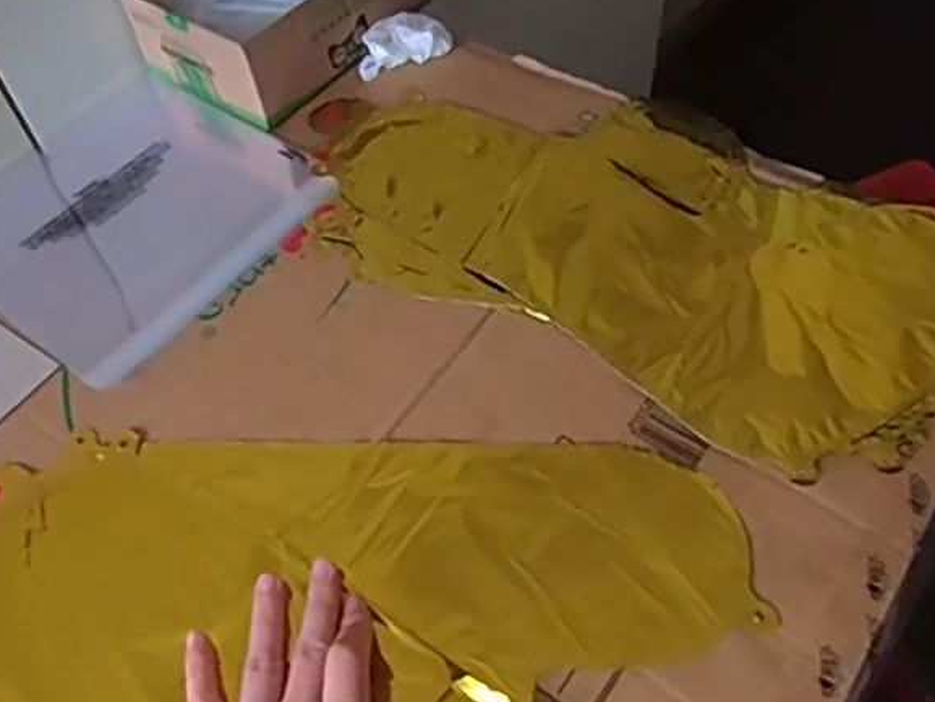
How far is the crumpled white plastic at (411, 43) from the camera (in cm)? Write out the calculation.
Opposite edges: (357, 69), (453, 39)
True span ≈ 7.1 cm
Span in pixels = sqrt((453 - 357)^2 + (69 - 39)^2) = 101 px
Focal length ≈ 920 px
Depth = focal length * true span / span in pixels = 920 * 7.1 / 101 = 64.7 cm
